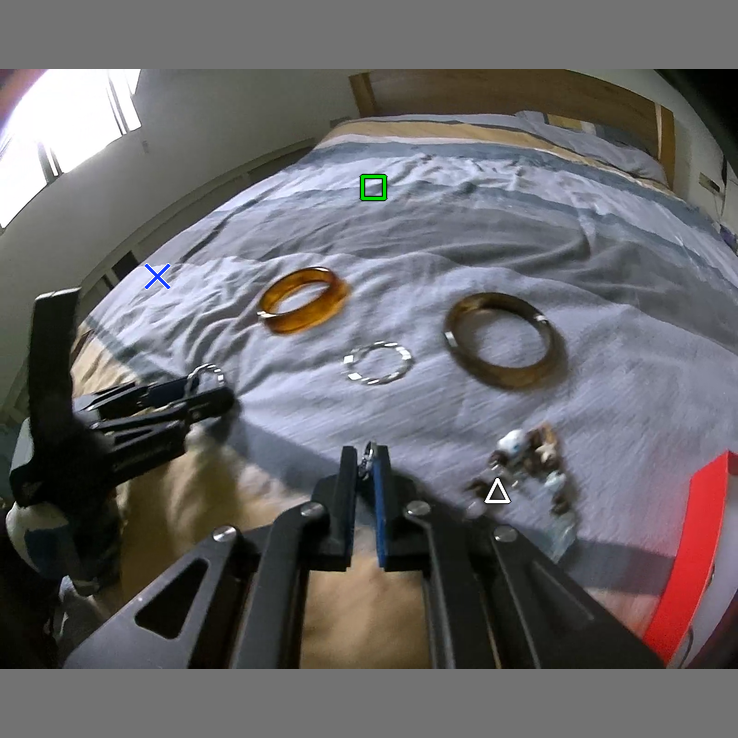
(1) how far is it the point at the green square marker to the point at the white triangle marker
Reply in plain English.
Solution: My estimate is 483 millimetres.
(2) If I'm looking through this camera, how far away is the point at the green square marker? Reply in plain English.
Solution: The depth is 406 millimetres.
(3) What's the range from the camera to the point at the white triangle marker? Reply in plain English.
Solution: Its depth is about 111 millimetres.
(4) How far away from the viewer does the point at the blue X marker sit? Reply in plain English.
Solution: That's 412 millimetres.
